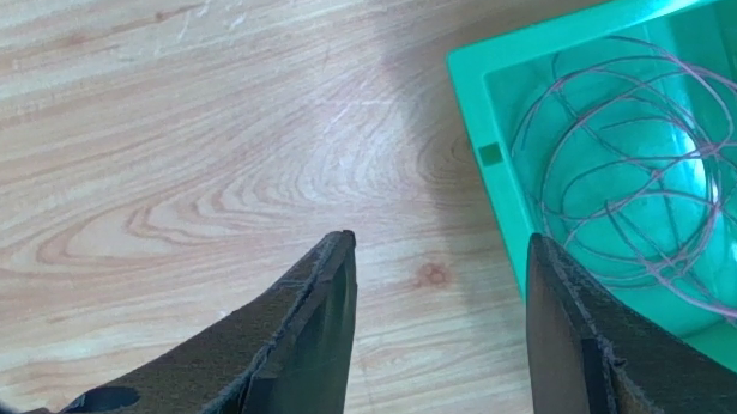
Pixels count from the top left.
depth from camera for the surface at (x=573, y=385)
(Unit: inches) 3.6 inches
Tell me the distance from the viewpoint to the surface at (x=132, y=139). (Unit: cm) 34.1 centimeters
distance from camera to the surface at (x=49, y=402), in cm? 37.5 centimeters
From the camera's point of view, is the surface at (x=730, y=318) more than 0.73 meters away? nope
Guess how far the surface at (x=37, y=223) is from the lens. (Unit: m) 0.355 meters
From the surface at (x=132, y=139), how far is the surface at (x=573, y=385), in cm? 28.3 centimeters
